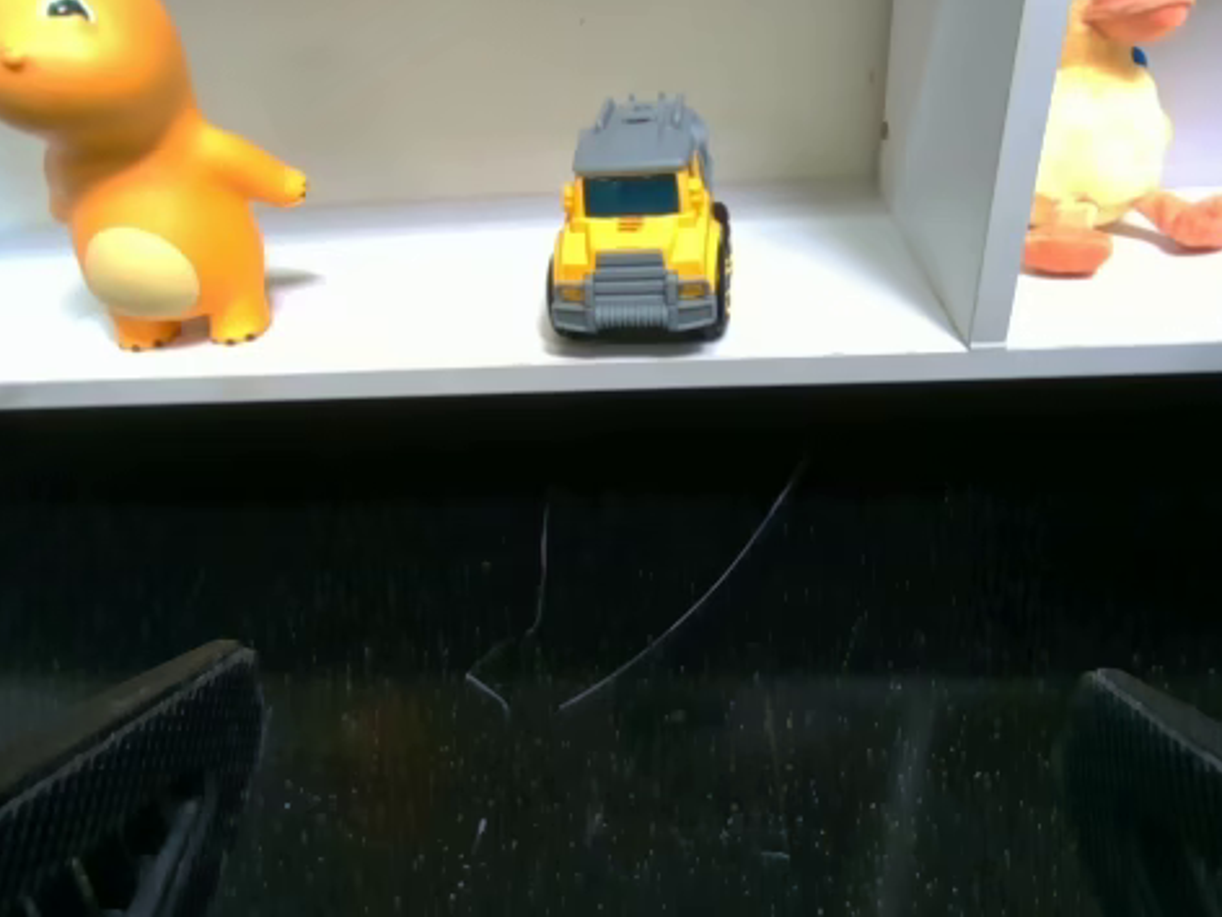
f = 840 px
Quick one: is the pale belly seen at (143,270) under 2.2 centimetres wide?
no
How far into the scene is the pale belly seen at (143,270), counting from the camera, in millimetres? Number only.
305
